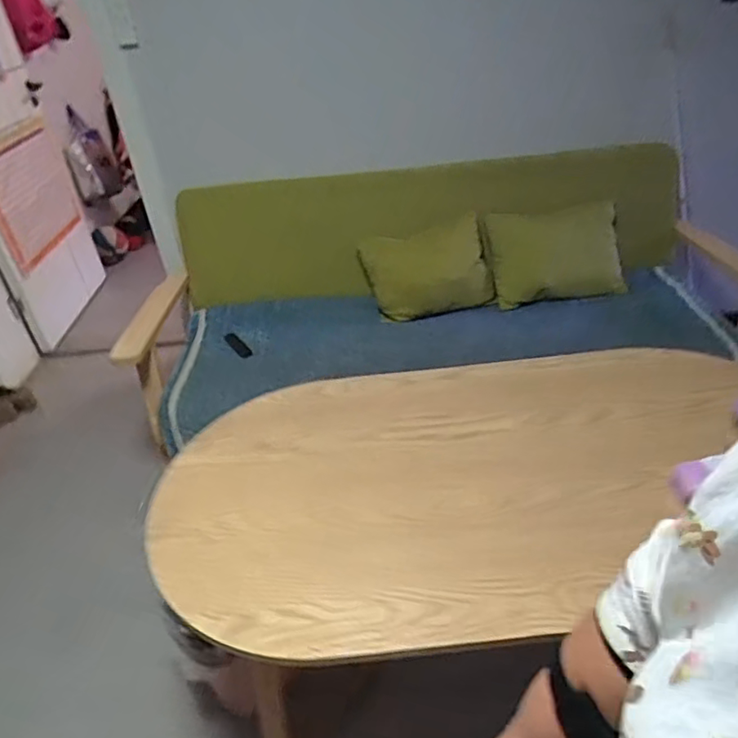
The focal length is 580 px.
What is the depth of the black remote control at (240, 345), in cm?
182.5
